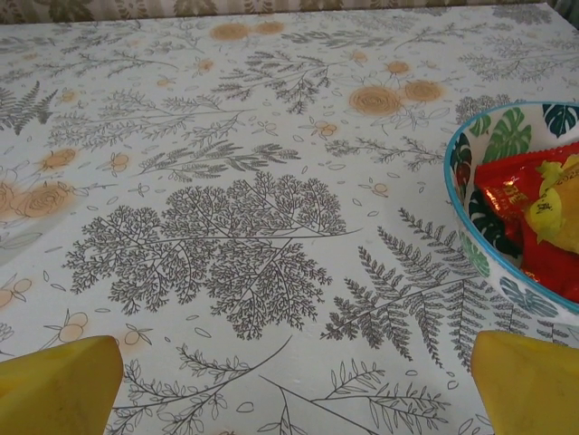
(1) To point the jaws dead-on at the bowl seen at (502, 136), how much should they move horizontally and vertically in the gripper frame?
A) 4.2 in left; 1.3 in down B) 4.2 in right; 1.3 in up C) 4.2 in left; 1.3 in up D) 4.2 in right; 1.3 in down
Solution: B
(2) Let me know the depth of the bowl seen at (502, 136).
A) 13.0 in B) 3.8 in C) 7.0 in
Solution: C
